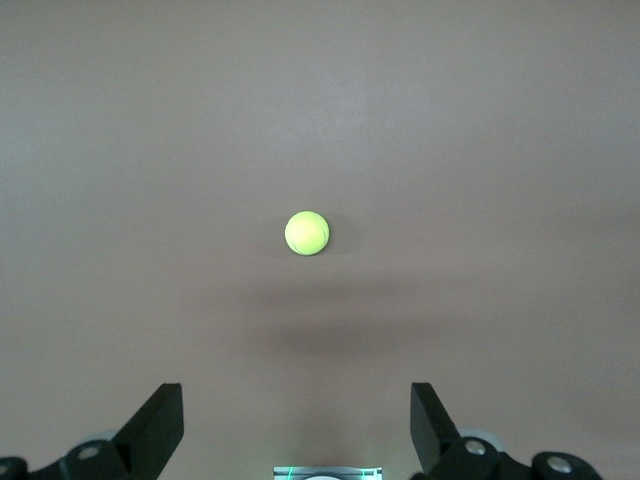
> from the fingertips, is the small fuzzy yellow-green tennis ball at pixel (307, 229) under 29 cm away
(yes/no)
no
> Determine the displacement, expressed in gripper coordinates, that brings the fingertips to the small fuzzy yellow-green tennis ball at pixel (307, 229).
left by 1.3 cm, up by 4.8 cm and forward by 41.5 cm
